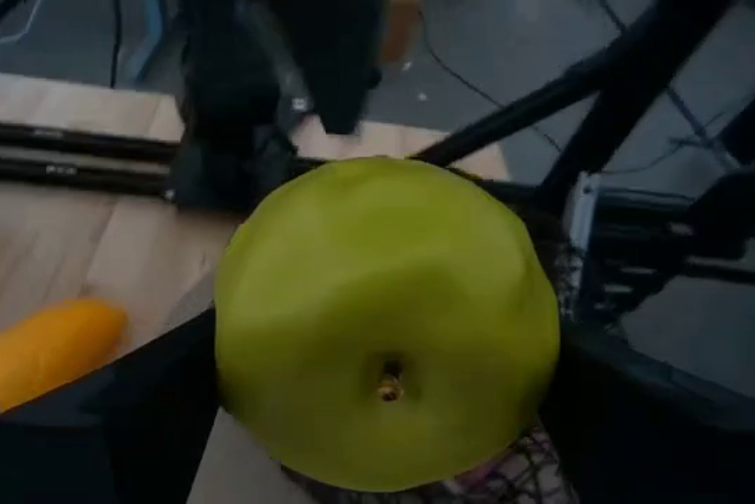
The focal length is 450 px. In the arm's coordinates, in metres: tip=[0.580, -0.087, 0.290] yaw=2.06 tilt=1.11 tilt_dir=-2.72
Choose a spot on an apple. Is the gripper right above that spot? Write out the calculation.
Apple: pixel (387, 315)
Where the gripper would land: (382, 335)
Offset right in the image ≈ -0.005 m
Offset up in the image ≈ -0.016 m, after correcting for the viewing angle (in raw pixels, the point is above the landing spot)
Image right, in the arm's axes = (cos(yaw), sin(yaw)) = (cos(2.06), sin(2.06)) = (-0.470, 0.883)
Image up, in the arm's axes = (-sin(yaw), cos(yaw)) = (-0.883, -0.470)
Move = offset right × image right + offset up × image up = -0.005 × (-0.470, 0.883) + (-0.016) × (-0.883, -0.470) = (0.016, 0.003) m
New position = tip + move = (0.580, -0.087) + (0.016, 0.003) = (0.596, -0.084) m
Distance to move = √(0.016² + 0.003²) = 0.016 m
Lined up (within 0.02 m)? 0.016 < 0.02, so yes
